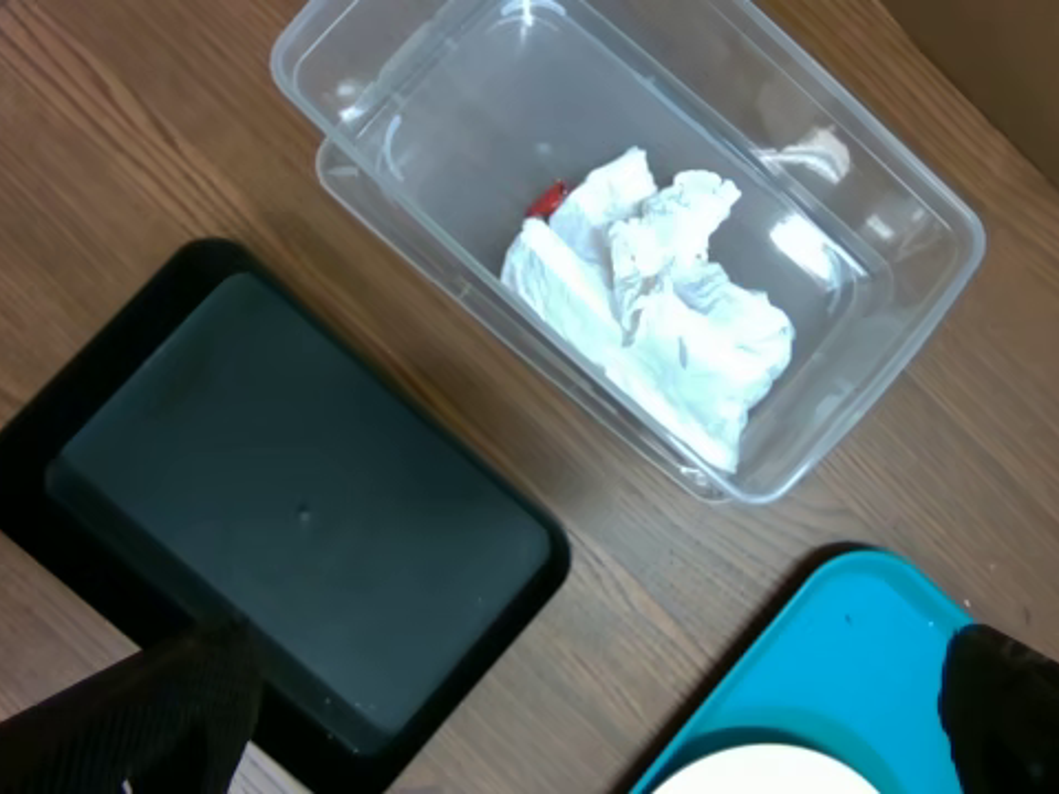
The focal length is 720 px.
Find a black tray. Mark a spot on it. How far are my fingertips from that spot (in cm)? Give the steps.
Where the fingertips would meet: pixel (598, 652), depth ≈ 9.5 cm
Black tray: pixel (221, 481), depth ≈ 40.4 cm
Ahead = object depth - fingertip depth = 40.4 - 9.5 = 30.9 cm
Right of the fingertips ≈ -21.7 cm
Down from the fingertips ≈ 1.3 cm
Distance = sqrt(ahead^2 + right^2 + down^2) = sqrt(30.9^2 + (-21.7)^2 + 1.3^2) = 37.8 cm
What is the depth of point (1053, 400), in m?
0.46
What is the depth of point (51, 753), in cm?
6.0
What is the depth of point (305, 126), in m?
0.42
